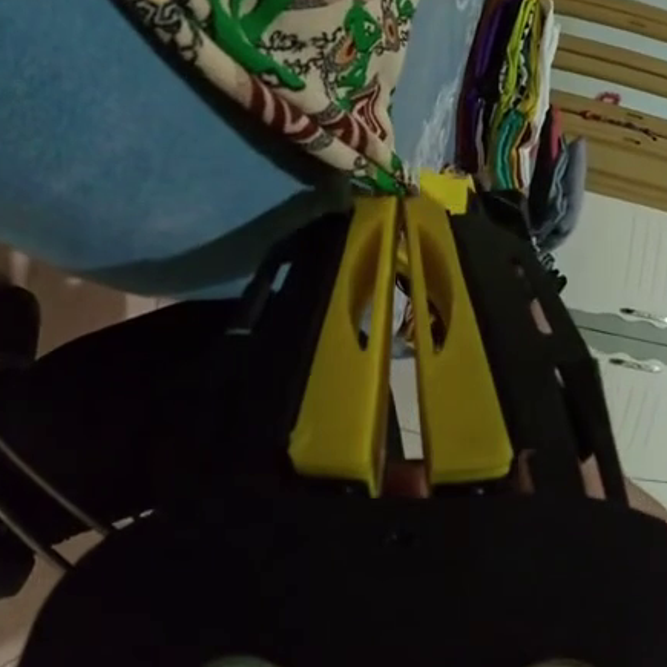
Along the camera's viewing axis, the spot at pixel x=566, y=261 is 2.2m out.
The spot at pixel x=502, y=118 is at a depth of 1.1m.
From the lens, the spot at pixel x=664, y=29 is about 2.0m away.
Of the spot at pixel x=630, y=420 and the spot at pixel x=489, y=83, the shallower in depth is the spot at pixel x=489, y=83.
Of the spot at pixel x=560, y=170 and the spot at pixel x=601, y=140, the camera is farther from the spot at pixel x=601, y=140.
